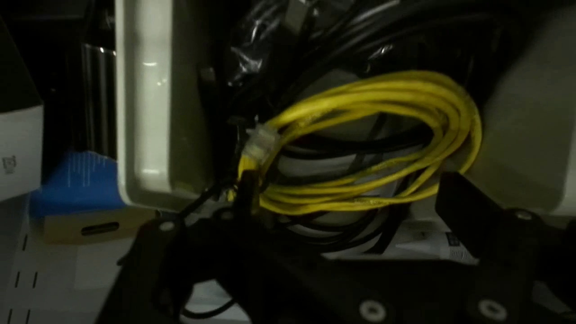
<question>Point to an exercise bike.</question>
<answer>I don't see any exercise bike in this image.</answer>
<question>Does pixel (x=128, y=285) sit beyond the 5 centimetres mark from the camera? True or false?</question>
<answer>True.</answer>
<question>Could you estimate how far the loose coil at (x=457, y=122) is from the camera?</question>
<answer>Approx. 18.4 centimetres.</answer>
